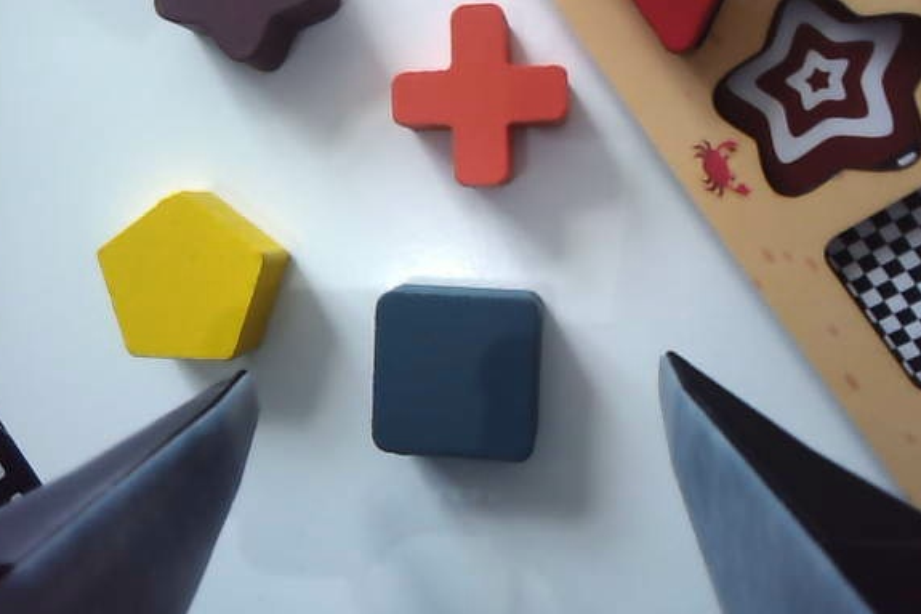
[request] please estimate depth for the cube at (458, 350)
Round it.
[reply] Close to 15 centimetres.
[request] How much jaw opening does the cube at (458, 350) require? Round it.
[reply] I'd estimate 4 centimetres.
